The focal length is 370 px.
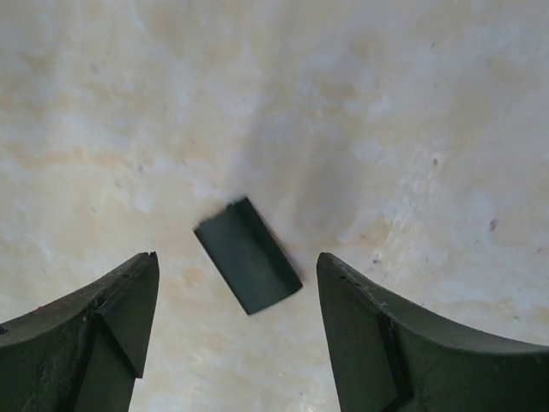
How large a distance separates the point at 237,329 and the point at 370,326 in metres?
0.163

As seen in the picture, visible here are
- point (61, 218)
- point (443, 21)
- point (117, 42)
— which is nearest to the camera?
point (443, 21)

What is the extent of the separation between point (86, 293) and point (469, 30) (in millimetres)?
188

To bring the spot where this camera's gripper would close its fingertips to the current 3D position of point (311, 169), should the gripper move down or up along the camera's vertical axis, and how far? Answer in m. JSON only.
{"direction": "up", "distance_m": 0.041}

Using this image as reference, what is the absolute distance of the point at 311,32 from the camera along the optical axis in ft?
0.597

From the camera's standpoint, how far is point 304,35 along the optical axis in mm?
183

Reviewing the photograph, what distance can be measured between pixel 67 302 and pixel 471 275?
0.641 ft

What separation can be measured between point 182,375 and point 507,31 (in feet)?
0.889

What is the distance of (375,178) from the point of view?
0.198 meters

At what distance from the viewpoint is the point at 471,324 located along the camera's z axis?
0.698 ft

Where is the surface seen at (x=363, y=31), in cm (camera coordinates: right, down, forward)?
(4.2, -8.3, 17.9)

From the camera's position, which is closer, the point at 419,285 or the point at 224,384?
the point at 419,285

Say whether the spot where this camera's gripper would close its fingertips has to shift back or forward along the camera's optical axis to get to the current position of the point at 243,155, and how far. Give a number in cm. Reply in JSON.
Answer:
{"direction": "forward", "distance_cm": 5.6}

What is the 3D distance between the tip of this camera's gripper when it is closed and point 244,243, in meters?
0.062

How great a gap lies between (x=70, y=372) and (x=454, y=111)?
187mm

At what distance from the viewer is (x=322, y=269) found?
0.144 meters

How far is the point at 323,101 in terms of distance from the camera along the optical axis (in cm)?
19.0

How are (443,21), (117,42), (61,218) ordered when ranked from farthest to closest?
(61,218)
(117,42)
(443,21)

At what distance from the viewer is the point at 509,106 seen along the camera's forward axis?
7.08 inches

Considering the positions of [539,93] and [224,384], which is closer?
[539,93]

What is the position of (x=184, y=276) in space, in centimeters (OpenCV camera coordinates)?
(-5.8, 4.5, 23.2)

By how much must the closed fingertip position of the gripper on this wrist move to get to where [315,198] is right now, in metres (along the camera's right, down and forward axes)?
(0.038, -0.025, 0.057)

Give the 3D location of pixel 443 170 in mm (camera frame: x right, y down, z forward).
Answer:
(84, -18, 192)

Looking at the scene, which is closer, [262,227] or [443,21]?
[443,21]

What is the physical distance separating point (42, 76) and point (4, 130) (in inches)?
1.85

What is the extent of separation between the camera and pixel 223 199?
21.3cm

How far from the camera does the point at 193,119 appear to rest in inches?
7.97
